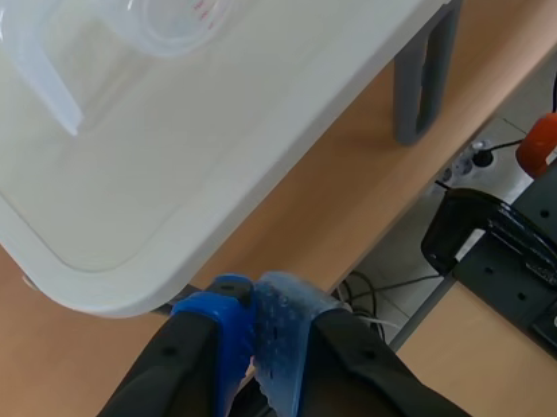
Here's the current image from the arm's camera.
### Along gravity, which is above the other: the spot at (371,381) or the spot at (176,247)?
The one that's higher is the spot at (371,381).

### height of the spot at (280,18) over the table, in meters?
Measured up from the table, the spot at (280,18) is at 0.214 metres.

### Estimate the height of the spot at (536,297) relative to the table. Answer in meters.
The spot at (536,297) is 0.022 metres above the table.

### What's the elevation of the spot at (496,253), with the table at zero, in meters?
The spot at (496,253) is 0.018 metres above the table.

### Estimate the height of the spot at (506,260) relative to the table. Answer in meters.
Measured up from the table, the spot at (506,260) is at 0.019 metres.

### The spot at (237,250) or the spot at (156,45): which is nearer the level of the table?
Of the spot at (237,250) and the spot at (156,45), the spot at (237,250) is lower.

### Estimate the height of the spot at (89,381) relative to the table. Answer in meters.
Relative to the table, the height of the spot at (89,381) is 0.000 metres.

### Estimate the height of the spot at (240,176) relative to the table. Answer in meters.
The spot at (240,176) is 0.213 metres above the table.

